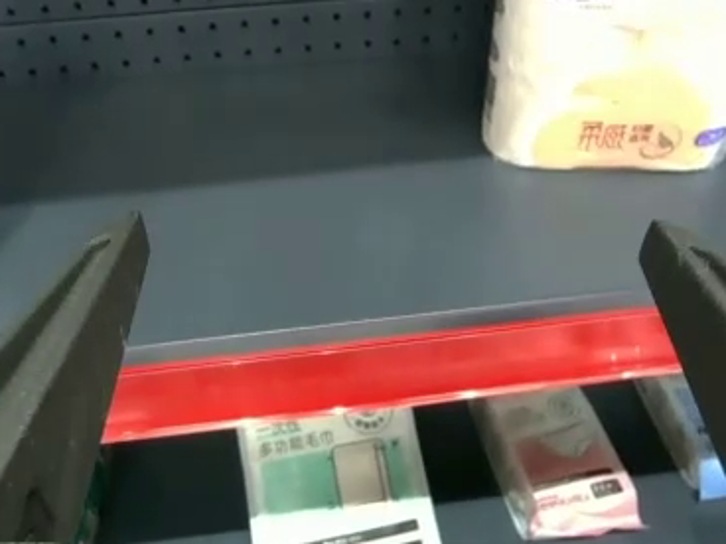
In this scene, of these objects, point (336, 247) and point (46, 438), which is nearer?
point (46, 438)

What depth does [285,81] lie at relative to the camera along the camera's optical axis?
511 millimetres

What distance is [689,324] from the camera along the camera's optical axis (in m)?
0.11

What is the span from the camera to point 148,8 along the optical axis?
1.602ft

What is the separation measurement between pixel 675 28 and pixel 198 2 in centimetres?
33.7

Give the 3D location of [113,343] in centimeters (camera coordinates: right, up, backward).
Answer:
(-4.3, -1.2, -10.8)

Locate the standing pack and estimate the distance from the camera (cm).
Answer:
(648, 32), 34.6 cm

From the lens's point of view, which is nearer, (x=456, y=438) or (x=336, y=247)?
(x=336, y=247)

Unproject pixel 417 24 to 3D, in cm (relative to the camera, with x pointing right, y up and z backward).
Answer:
(4.3, 20.3, -52.5)

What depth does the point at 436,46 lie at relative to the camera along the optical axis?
539 mm

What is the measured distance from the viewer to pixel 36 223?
15.41 inches

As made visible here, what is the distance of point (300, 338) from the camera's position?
0.32m

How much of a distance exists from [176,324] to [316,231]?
0.10 metres

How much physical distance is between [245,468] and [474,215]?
36.8 centimetres

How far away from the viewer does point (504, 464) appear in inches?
26.85

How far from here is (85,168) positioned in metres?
0.43

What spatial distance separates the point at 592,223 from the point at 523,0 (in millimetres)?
131
